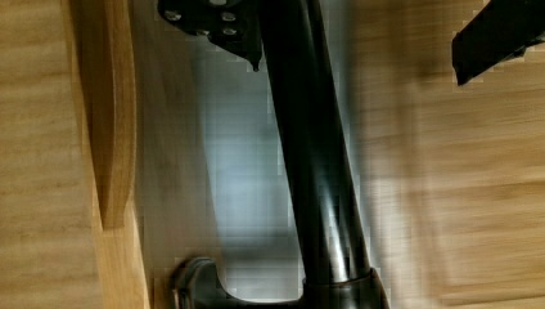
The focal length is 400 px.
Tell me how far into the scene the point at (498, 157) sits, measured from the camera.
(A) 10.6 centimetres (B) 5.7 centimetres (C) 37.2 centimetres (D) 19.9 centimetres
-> (D)
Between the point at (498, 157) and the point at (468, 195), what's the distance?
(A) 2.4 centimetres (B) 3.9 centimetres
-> (A)
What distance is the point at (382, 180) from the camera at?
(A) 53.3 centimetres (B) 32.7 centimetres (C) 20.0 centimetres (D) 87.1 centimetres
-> (C)
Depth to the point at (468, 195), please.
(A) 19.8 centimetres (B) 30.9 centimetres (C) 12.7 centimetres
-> (A)
